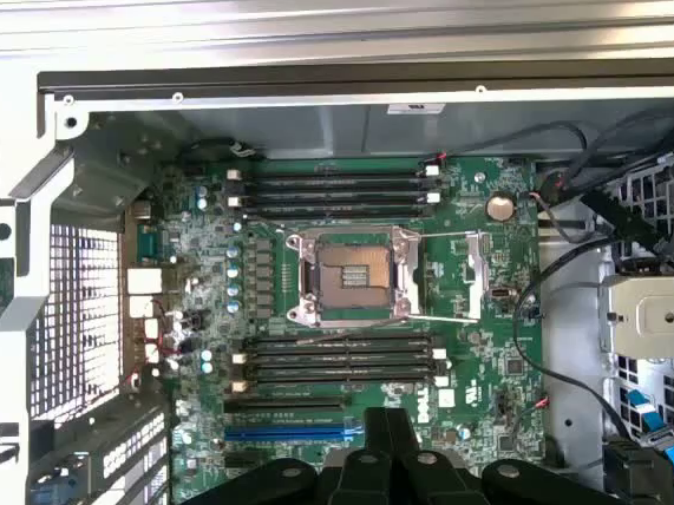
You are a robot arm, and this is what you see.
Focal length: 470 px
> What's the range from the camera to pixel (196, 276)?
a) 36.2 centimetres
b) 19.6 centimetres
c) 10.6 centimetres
a) 36.2 centimetres
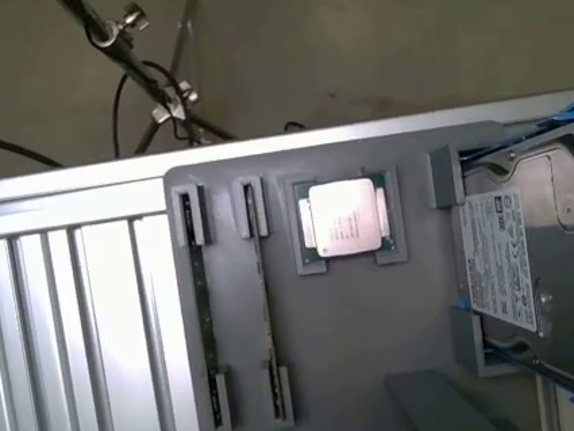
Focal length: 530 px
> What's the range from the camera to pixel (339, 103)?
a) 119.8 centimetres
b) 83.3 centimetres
a) 119.8 centimetres
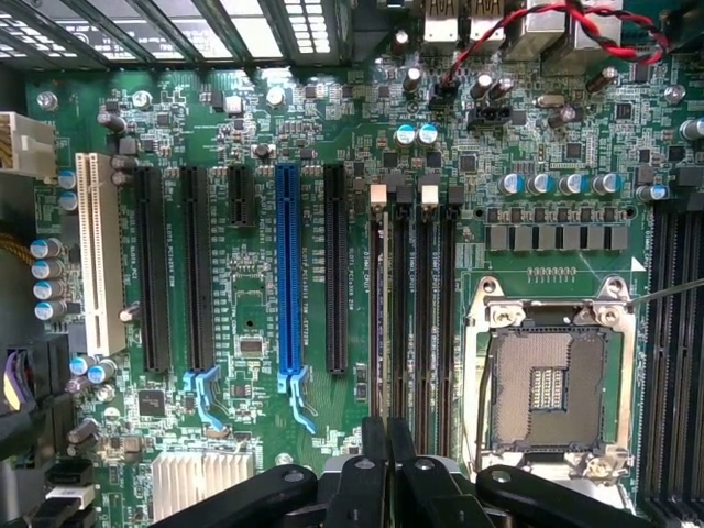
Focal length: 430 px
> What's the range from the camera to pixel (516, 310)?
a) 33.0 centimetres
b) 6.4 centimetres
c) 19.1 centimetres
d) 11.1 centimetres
c) 19.1 centimetres
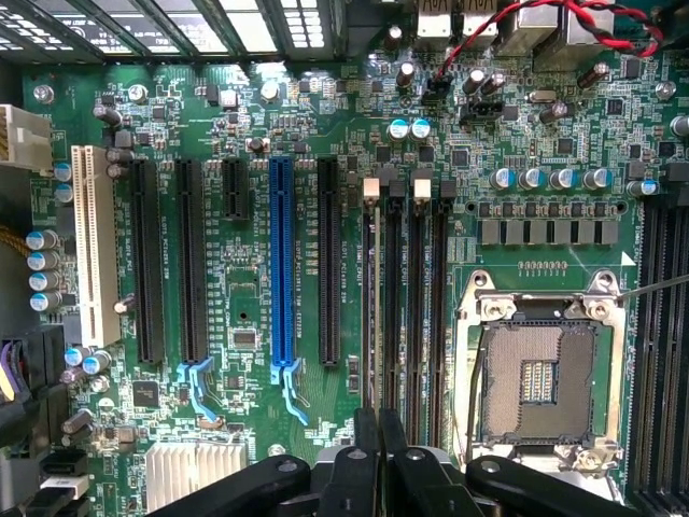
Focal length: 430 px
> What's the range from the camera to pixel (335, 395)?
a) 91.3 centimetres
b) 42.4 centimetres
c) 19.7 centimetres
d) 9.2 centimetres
c) 19.7 centimetres
